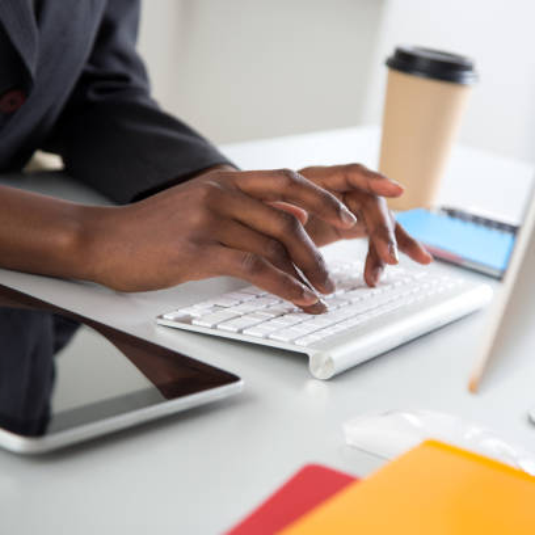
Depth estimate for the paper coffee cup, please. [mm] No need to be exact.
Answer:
1199
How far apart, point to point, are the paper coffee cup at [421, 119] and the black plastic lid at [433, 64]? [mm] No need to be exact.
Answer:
59
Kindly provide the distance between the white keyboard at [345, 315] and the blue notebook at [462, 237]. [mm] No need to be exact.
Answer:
310
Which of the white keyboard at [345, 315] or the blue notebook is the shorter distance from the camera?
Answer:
white keyboard
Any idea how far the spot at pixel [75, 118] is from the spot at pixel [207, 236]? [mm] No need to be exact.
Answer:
393
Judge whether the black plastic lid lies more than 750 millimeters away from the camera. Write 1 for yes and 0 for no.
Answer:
1
